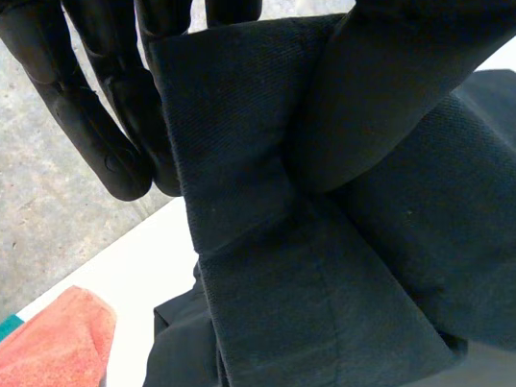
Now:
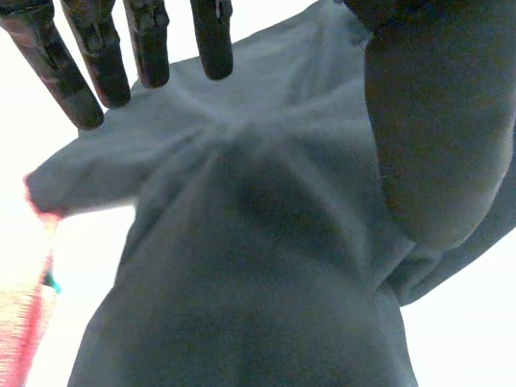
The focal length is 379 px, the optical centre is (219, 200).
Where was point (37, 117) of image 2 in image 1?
[97, 237]
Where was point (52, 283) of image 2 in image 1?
out of view
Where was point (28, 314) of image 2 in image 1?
out of view
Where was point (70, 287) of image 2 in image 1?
out of view
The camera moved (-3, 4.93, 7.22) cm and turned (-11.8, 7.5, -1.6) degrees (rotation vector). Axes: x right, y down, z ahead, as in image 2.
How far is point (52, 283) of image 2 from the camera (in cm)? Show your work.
In image 1: out of view, so can't triangulate
Estimated depth ~ 27.0 cm
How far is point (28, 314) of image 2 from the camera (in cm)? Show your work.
In image 1: out of view, so can't triangulate
Estimated depth ~ 23.1 cm
